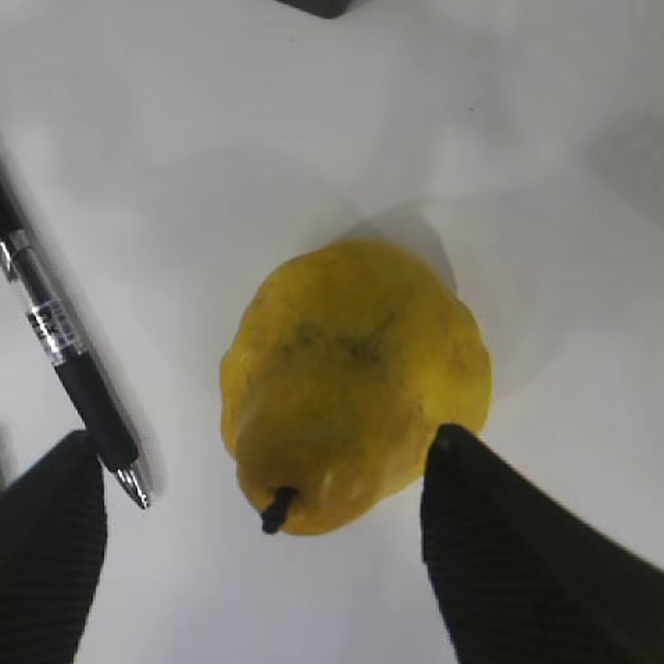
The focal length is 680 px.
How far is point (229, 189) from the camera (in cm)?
21.2
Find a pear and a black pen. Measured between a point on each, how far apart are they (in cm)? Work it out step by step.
Pear: pixel (353, 378), depth ≈ 14.9 cm
Black pen: pixel (27, 296), depth ≈ 21.4 cm
Gap across the image ≈ 9.6 cm
Depth gap = 21.4 - 14.9 = 6.5 cm
Total distance = √(gap across the image² + depth gap²) = √(9.6² + 6.5²) = 11.6 cm
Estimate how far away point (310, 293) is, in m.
0.168
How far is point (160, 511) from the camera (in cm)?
22.9
